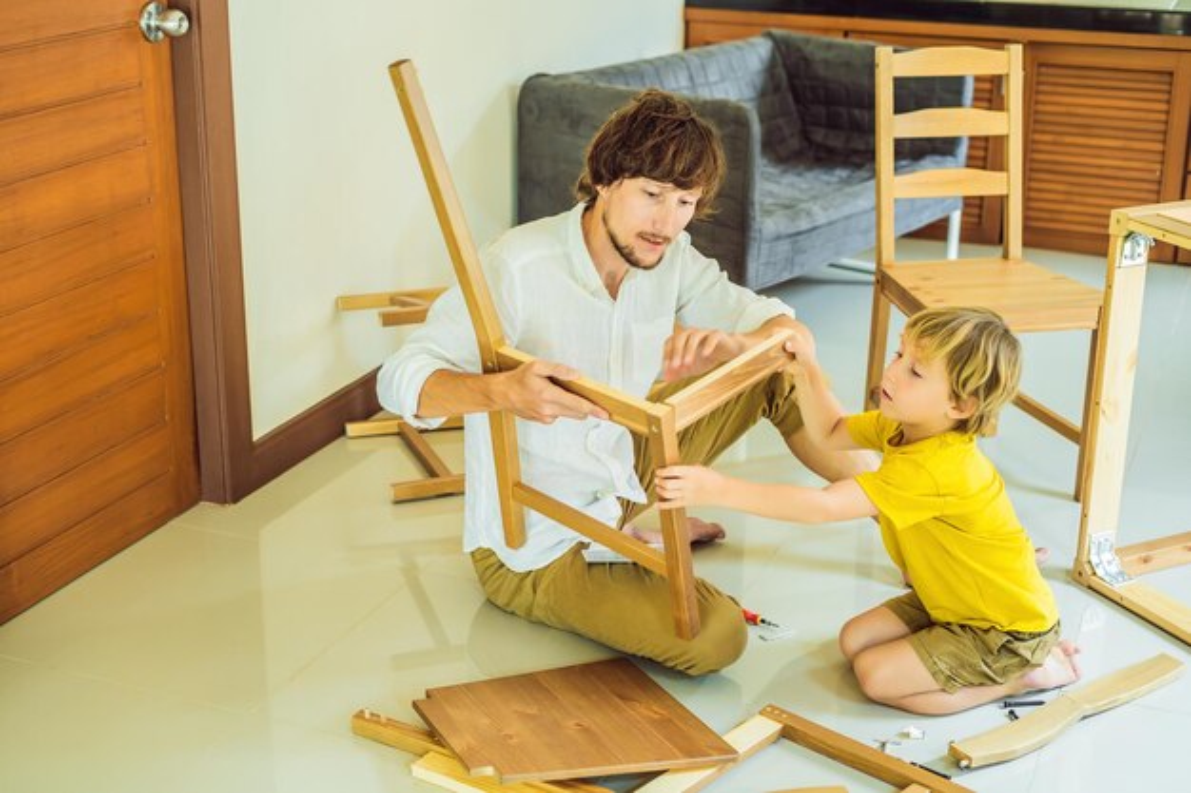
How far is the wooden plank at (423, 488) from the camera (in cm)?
329.3
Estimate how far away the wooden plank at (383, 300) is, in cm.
354.5
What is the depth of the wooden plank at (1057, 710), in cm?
251.6
